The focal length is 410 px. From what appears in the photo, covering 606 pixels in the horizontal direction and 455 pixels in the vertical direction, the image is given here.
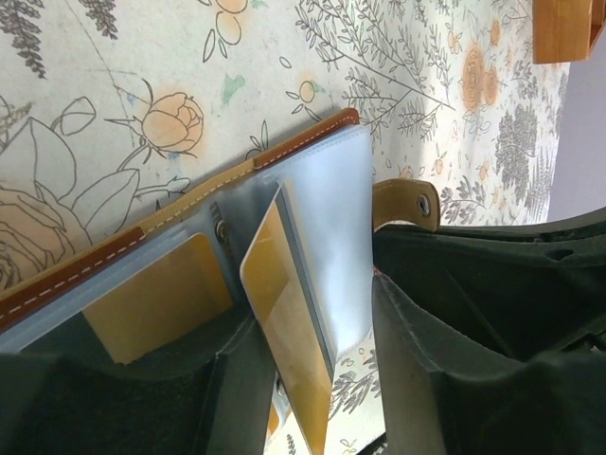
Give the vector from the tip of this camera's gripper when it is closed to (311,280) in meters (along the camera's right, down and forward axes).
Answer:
(-0.006, -0.001, 0.003)

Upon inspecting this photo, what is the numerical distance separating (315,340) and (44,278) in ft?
0.303

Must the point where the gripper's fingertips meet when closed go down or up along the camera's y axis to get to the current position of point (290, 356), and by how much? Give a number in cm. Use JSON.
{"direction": "down", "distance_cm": 2.1}

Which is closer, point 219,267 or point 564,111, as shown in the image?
point 219,267

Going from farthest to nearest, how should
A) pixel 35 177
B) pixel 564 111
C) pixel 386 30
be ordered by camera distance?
pixel 564 111
pixel 386 30
pixel 35 177

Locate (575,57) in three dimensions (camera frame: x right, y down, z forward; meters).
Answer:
(0.260, -0.163, 0.368)

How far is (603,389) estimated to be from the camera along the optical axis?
0.030 meters

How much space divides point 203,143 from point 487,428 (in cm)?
10.5

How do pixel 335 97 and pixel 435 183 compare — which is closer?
pixel 335 97

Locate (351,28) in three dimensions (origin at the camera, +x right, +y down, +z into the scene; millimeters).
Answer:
(21, -83, 169)

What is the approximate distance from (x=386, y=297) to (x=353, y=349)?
0.098 meters

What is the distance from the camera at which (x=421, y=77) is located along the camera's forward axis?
0.222 m

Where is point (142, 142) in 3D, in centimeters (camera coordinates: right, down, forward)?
(-4.2, -2.2, 11.1)

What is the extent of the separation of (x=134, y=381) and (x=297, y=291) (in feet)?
0.321

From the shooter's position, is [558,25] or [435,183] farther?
[558,25]

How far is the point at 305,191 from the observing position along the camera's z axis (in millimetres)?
145

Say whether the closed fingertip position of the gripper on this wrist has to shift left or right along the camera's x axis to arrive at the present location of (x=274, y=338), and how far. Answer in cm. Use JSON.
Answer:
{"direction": "left", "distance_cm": 1.8}

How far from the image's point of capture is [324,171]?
150 mm

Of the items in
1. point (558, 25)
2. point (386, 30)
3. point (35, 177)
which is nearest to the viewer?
point (35, 177)

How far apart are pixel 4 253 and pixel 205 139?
0.058 metres

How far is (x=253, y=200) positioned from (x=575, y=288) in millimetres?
116

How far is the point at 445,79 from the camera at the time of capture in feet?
0.801

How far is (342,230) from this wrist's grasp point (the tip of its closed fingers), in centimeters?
2.4

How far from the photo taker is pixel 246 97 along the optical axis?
0.440ft

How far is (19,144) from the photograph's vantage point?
0.298ft

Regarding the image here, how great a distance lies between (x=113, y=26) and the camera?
0.333 ft

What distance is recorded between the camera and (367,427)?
229 millimetres
